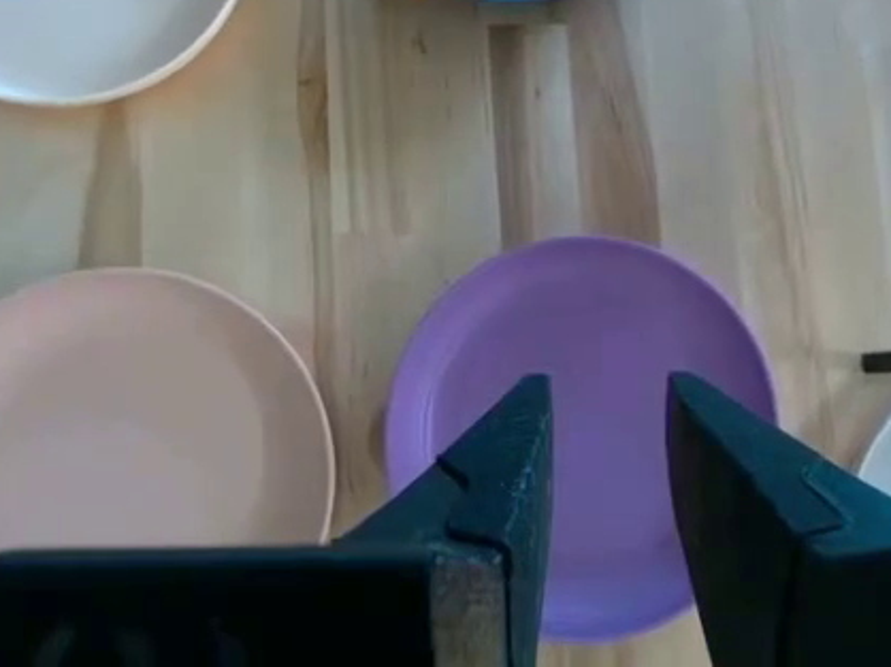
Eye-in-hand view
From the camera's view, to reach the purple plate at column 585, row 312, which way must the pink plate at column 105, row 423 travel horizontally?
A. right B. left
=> A
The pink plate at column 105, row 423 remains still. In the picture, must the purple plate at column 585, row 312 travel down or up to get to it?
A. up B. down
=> B
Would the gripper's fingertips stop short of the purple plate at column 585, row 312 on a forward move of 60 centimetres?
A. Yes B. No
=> B
